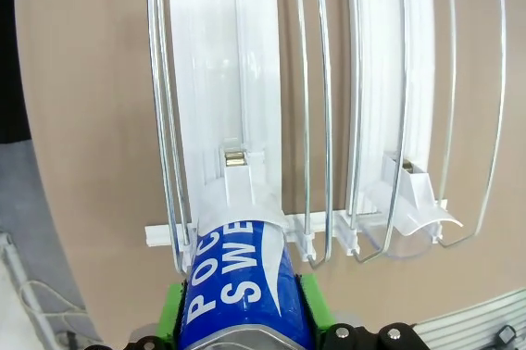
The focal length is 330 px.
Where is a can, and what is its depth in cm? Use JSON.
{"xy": [244, 341], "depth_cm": 10.3}
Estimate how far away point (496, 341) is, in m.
0.574
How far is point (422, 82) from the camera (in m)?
0.203
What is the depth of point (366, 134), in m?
0.218
